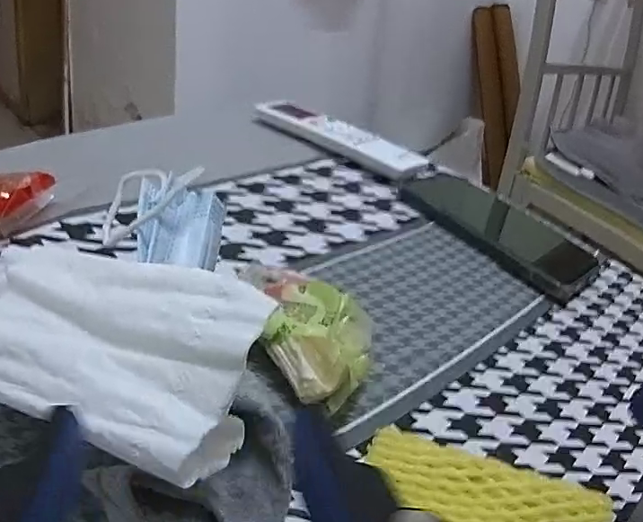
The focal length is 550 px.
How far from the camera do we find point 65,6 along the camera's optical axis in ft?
5.786

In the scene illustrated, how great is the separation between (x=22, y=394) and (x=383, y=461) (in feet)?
0.445

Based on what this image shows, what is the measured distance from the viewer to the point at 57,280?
18.0cm

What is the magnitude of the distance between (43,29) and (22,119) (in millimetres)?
543

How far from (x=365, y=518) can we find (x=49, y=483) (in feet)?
0.174

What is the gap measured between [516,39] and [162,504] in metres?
2.510

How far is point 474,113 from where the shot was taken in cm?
240.0

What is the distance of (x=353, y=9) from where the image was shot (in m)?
1.627

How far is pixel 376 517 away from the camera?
0.275 ft

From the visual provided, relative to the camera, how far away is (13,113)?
266.3 cm

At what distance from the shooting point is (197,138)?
503mm

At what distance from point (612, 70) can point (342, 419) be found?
2009mm

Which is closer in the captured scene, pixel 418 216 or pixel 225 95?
pixel 418 216

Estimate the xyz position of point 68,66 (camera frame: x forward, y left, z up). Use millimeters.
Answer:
(1857, 929, 760)

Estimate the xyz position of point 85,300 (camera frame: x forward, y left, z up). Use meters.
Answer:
(0.170, 0.077, -0.013)

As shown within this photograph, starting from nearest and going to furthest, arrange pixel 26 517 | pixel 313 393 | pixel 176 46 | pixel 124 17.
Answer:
pixel 26 517 < pixel 313 393 < pixel 176 46 < pixel 124 17

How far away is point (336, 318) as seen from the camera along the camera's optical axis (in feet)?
0.812

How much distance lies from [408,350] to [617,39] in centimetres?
218.3

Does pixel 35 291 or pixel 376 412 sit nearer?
pixel 35 291

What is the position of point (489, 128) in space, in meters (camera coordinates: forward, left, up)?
(2.275, -0.746, 0.556)

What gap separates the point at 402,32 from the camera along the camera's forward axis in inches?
72.22

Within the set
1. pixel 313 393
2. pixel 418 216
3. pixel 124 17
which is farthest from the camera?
pixel 124 17

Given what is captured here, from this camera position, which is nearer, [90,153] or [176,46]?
[90,153]
